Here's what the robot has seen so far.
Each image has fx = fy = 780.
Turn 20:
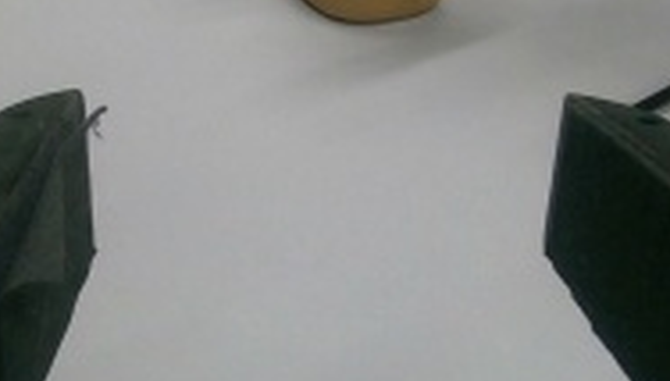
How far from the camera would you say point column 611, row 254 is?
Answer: About 9.2 centimetres
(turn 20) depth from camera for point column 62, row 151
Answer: About 8.6 centimetres
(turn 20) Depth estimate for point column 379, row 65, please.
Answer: About 35.9 centimetres
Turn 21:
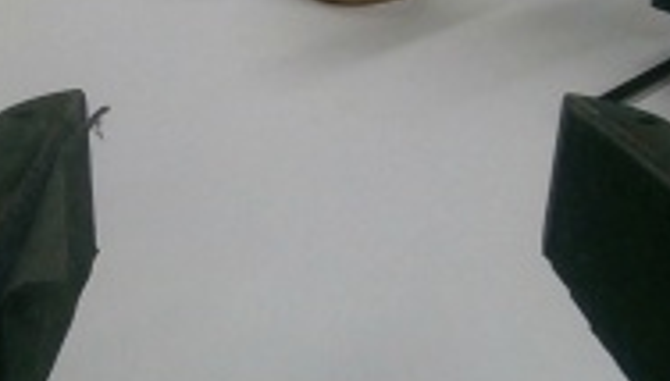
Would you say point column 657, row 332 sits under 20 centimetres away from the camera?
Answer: Yes
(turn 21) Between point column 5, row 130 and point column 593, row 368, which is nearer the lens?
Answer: Point column 5, row 130
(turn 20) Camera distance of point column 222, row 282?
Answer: About 24.2 centimetres
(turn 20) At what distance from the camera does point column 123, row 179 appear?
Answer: About 26.7 centimetres
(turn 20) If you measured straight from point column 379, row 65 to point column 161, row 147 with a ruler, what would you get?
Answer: About 12.0 centimetres
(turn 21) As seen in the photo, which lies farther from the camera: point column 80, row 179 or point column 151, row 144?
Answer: Point column 151, row 144
